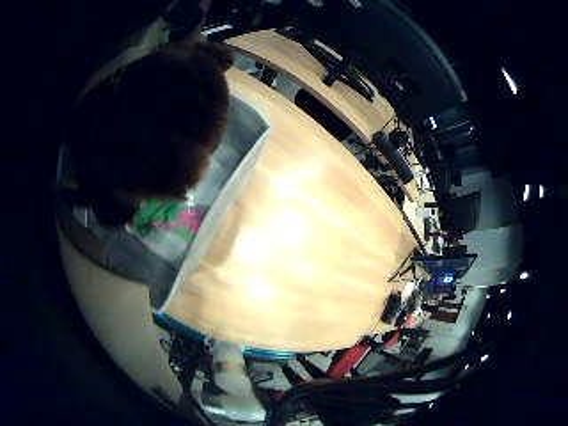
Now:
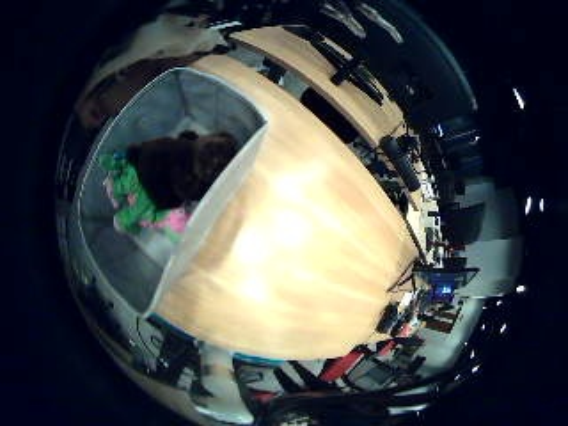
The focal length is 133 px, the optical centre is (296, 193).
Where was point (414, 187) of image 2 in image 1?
[407, 178]
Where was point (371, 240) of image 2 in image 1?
[370, 232]
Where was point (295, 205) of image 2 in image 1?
[296, 201]
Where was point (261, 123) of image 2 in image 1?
[265, 128]
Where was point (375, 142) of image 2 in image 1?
[368, 138]
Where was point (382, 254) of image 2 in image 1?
[381, 246]
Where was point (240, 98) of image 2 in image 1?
[241, 104]
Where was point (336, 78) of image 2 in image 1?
[328, 79]
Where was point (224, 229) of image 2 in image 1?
[230, 228]
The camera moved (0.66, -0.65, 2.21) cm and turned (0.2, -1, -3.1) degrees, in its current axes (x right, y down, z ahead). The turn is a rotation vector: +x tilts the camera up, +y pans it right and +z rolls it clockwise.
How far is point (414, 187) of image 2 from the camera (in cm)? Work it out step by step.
In image 1: (407, 178)
Lens distortion: too large to triangulate
Depth ≈ 47.5 cm
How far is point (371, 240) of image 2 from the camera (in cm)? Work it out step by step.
In image 1: (370, 232)
Lens distortion: too large to triangulate
Depth ≈ 44.4 cm
